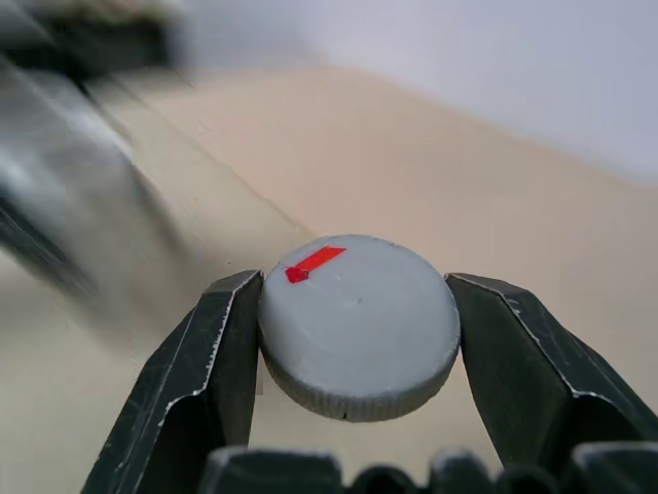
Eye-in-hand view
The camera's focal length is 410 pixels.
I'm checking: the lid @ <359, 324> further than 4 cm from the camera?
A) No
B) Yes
B)

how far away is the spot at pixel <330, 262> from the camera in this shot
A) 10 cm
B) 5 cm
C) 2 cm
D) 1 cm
A)

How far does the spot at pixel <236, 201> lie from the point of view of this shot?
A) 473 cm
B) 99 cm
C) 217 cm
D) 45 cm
D)

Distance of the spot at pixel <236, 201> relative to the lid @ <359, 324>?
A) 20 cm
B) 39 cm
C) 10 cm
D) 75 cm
B)

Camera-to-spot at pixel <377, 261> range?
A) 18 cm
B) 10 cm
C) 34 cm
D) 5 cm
B)

